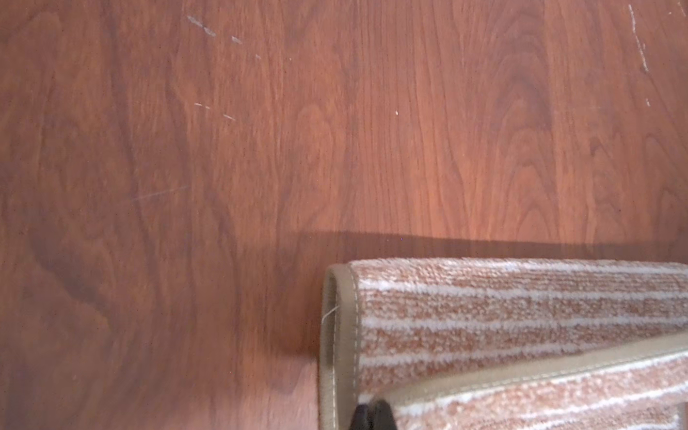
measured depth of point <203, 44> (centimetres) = 15
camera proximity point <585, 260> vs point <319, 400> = point <319, 400>
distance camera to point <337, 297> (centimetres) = 14
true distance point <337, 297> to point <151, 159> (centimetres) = 9
